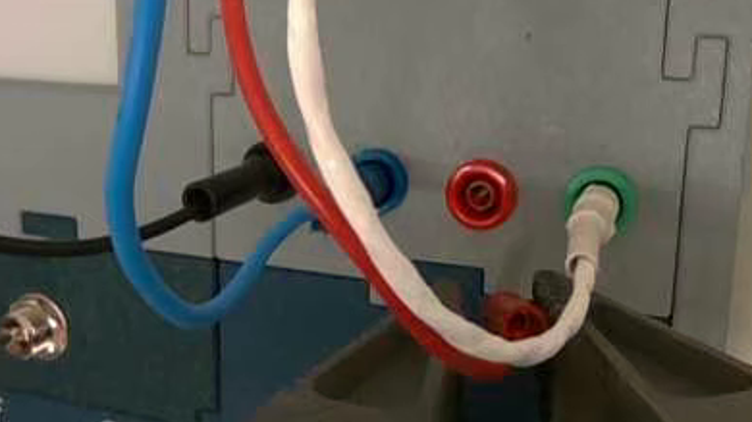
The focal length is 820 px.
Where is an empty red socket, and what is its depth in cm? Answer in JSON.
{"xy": [483, 191], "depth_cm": 16.2}
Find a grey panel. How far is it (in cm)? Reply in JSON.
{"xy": [411, 66], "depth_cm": 16.3}
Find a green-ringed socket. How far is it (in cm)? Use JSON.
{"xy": [623, 193], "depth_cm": 15.4}
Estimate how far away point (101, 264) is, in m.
0.19
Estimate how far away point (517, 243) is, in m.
0.16
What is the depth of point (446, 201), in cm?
16.6
